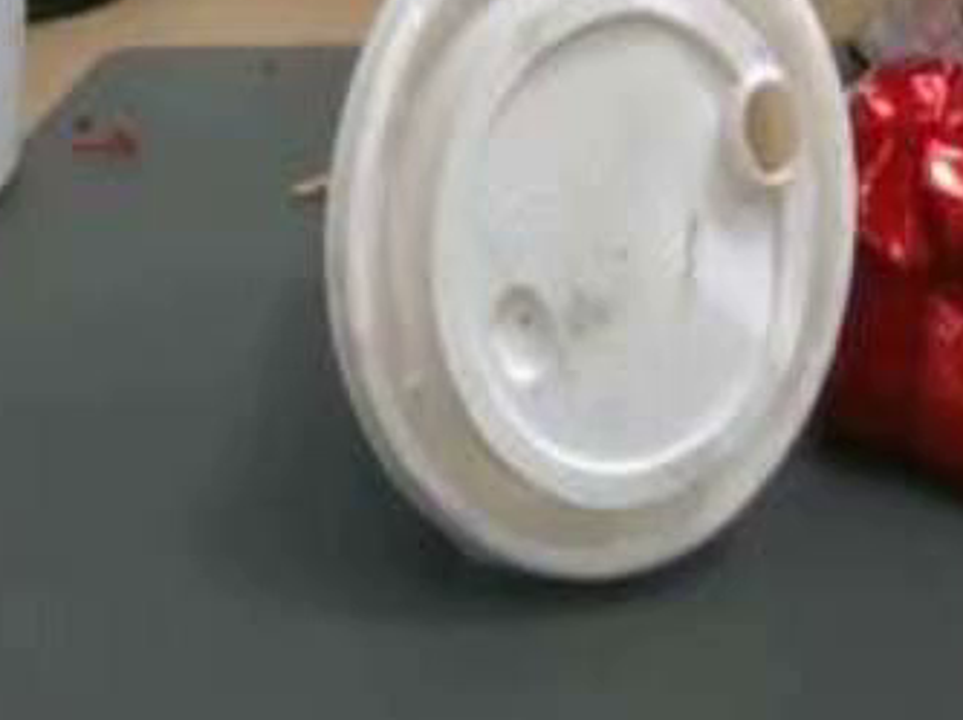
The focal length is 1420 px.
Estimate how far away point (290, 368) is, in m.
0.327
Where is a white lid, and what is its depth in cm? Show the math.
Position in the image: (585, 261)
Endpoints: (334, 169), (847, 272)
Apparent size = √((847 − 334)² + (272 − 169)²) = 523 px
Actual size ≈ 8.6 cm
Distance = focal length × actual size ÷ apparent size = 1420 × 8.6 ÷ 523 = 23.3 cm
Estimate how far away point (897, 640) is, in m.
0.227
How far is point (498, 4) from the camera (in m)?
0.216
